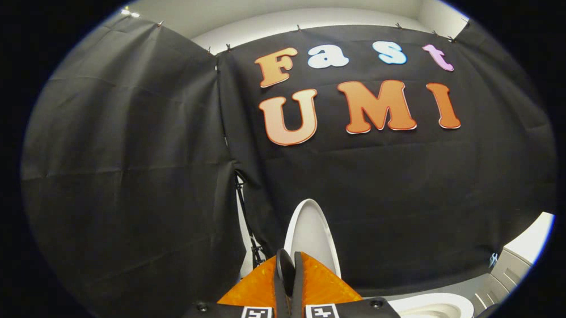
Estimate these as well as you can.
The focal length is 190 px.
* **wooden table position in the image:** No wooden table in view.
* **camera-to-surface at column 229, row 105 distance:** 119.3 centimetres.
